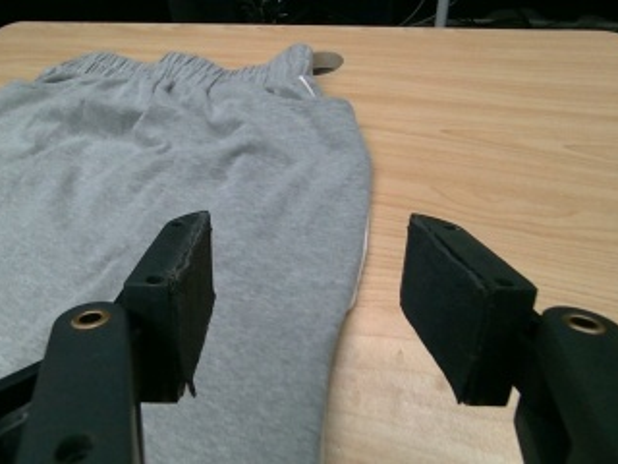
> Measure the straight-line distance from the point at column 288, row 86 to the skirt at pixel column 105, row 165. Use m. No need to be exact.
0.16 m.
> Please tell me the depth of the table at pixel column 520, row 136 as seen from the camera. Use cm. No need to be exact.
30 cm.
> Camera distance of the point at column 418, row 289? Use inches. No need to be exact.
4 in.
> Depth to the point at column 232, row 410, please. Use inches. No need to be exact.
7 in.
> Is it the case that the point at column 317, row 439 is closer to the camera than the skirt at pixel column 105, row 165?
Yes.
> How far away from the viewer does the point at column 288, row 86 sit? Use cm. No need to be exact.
32 cm.
